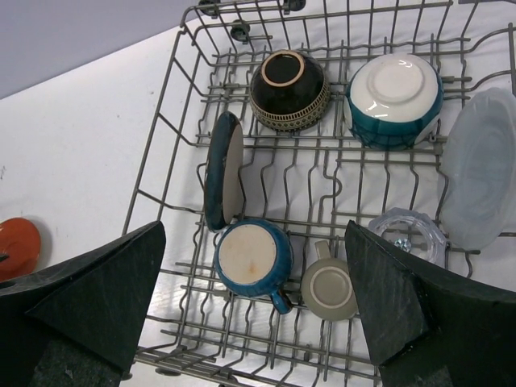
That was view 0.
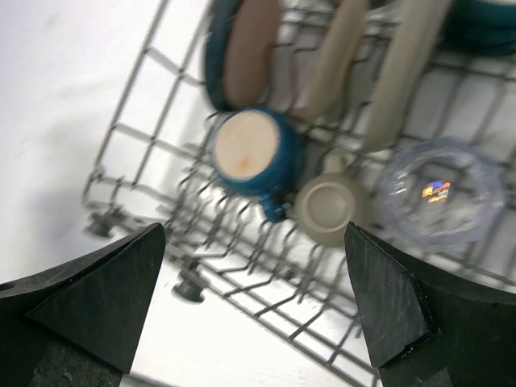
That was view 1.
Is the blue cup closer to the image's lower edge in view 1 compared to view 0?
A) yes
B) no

B

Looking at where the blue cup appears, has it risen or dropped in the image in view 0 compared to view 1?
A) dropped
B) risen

A

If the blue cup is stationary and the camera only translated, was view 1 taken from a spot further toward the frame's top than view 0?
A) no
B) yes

A

